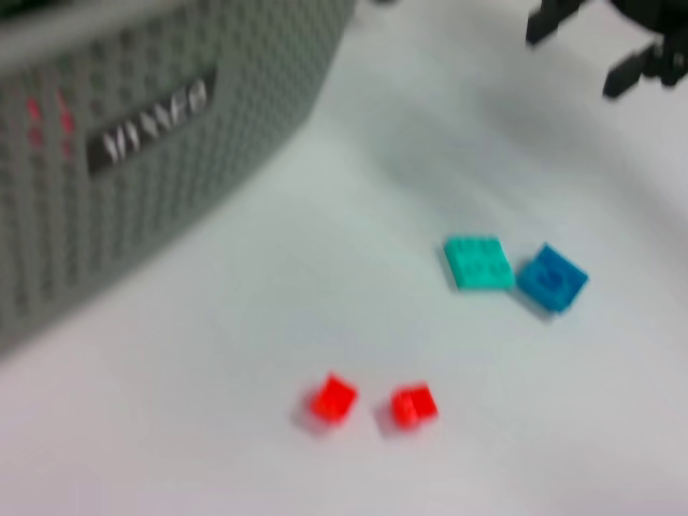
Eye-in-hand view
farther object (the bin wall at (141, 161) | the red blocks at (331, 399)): The red blocks.
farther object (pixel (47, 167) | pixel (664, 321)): Pixel (664, 321).
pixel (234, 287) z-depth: 12.2 in.
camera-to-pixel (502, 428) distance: 12.2 in.
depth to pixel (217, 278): 12.2 in.
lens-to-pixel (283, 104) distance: 12.3 in.
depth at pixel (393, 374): 12.2 in.
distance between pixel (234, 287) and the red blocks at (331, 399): 2.9 in.
